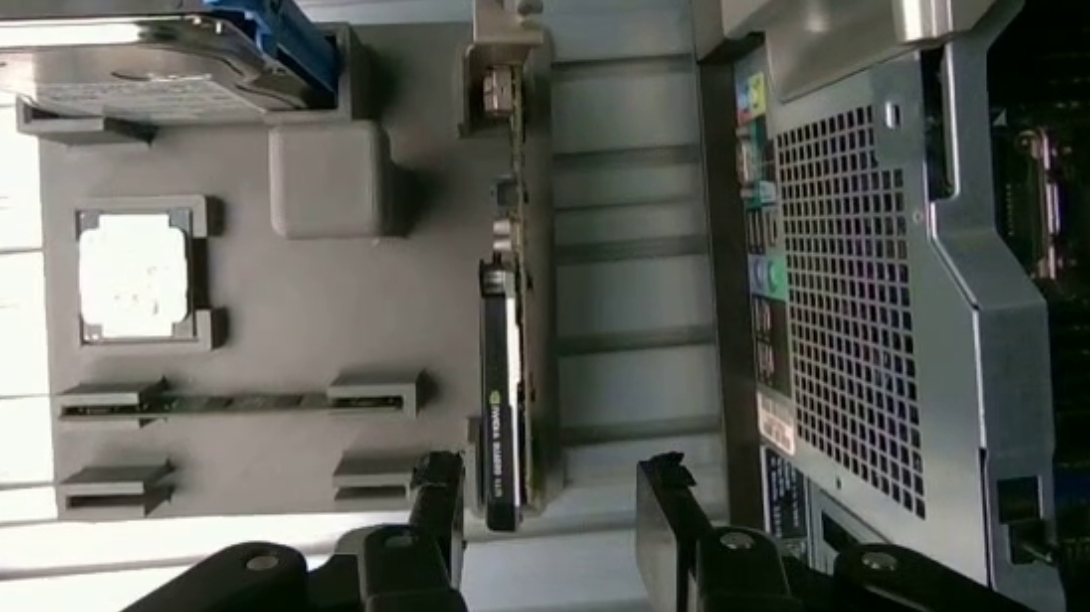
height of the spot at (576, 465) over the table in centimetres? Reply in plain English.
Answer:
Its height is 0.0 cm.
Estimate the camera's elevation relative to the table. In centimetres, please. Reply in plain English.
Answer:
It's 34.1 cm up.
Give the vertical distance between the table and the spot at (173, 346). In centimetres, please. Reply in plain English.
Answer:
Its height is 2.0 cm.
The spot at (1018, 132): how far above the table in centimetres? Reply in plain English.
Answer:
Its height is 1.9 cm.
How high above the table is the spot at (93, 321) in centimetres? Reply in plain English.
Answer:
Its height is 2.3 cm.
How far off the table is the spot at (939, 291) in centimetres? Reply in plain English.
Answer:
Its height is 15.4 cm.
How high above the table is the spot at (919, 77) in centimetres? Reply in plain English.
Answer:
It's 15.3 cm up.
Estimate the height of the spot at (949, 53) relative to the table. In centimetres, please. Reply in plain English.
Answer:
Its height is 15.2 cm.
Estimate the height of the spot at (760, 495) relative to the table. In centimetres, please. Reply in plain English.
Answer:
It's 1.6 cm up.
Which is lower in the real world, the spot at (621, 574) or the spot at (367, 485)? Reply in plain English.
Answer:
The spot at (621, 574) is lower.
